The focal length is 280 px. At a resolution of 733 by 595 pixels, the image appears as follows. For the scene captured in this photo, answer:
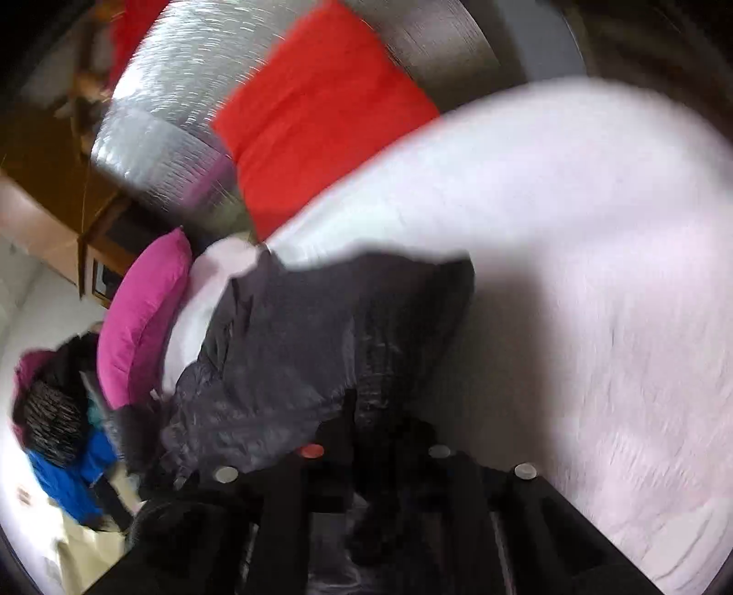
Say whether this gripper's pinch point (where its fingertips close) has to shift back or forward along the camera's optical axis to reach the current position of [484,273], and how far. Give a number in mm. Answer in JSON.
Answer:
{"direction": "forward", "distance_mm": 25}

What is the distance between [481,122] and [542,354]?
0.274 meters

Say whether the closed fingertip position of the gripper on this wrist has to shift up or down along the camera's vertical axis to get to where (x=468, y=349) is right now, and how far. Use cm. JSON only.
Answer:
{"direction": "up", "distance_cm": 2.3}

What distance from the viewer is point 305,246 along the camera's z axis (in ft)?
1.063

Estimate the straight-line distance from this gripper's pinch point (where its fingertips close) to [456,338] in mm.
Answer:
56

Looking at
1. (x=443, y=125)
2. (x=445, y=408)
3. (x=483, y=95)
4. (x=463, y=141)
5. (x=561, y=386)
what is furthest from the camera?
(x=483, y=95)

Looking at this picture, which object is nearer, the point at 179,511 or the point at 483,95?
the point at 179,511

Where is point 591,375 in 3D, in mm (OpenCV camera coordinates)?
(95, 23, 93)

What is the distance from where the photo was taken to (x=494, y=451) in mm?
108

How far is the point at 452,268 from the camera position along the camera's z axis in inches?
5.14

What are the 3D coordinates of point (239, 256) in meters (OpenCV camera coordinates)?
(-0.231, -0.118, 0.453)

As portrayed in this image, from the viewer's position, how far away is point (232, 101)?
420 mm

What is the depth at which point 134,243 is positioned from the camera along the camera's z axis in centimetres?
63.9

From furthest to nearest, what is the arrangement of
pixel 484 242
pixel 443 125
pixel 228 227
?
pixel 228 227 → pixel 443 125 → pixel 484 242

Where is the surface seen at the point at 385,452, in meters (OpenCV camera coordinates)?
(0.005, 0.043, 0.087)

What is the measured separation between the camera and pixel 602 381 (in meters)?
0.089

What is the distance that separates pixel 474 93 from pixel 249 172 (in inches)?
19.83

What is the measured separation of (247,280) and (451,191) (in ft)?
0.924

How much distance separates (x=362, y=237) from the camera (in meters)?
0.259

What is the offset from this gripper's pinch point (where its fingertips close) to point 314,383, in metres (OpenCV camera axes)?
(-0.034, -0.002, 0.030)

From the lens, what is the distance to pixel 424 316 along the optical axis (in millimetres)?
119

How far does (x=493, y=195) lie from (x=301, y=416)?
200 mm

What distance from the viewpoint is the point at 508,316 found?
13.3 centimetres

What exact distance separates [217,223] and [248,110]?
455 millimetres

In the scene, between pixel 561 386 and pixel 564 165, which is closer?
pixel 561 386

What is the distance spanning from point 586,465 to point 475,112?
0.373 metres

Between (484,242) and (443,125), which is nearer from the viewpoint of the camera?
(484,242)
